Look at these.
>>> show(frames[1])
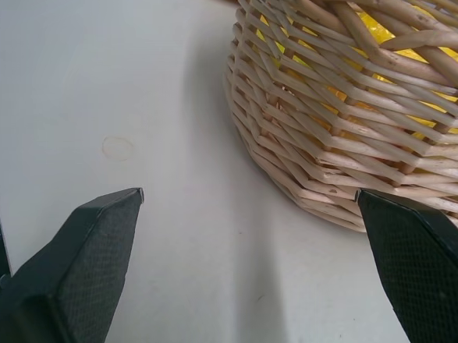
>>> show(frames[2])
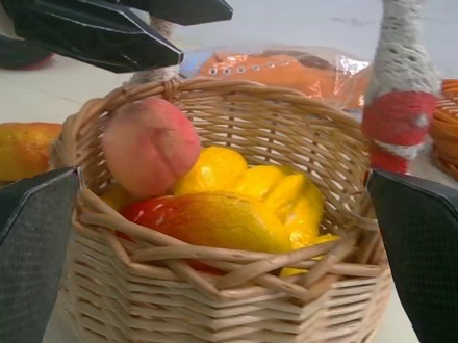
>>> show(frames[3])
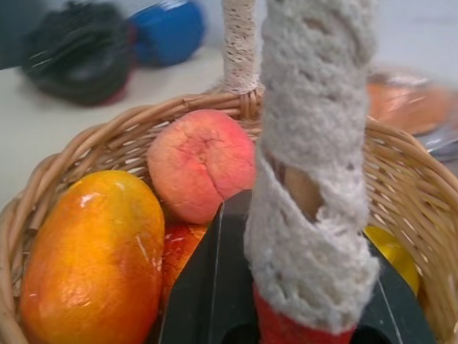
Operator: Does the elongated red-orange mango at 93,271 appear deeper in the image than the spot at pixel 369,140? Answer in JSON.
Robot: {"answer": false}
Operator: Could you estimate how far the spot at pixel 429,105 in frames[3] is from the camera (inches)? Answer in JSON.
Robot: {"answer_in": 14.9}
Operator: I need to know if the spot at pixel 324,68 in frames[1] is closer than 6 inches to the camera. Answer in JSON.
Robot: {"answer": true}
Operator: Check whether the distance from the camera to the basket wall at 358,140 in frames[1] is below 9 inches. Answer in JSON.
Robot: {"answer": true}
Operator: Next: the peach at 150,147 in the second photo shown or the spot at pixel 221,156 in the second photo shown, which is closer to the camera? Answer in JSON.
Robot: {"answer": "peach at 150,147 in the second photo shown"}
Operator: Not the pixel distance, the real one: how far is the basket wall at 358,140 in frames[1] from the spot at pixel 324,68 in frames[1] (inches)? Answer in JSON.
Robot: {"answer_in": 1.3}
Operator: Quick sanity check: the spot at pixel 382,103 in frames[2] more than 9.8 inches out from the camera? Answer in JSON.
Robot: {"answer": false}
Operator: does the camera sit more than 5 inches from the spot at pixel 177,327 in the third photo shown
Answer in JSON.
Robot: {"answer": false}
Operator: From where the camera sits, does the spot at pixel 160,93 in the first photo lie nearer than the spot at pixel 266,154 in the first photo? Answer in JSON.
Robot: {"answer": false}
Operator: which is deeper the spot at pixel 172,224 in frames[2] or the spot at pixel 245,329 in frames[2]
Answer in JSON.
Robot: {"answer": "spot at pixel 172,224 in frames[2]"}
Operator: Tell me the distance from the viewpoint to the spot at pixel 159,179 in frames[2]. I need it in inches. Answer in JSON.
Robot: {"answer_in": 10.1}
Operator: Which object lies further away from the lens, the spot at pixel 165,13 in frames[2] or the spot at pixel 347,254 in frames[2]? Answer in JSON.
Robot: {"answer": "spot at pixel 165,13 in frames[2]"}
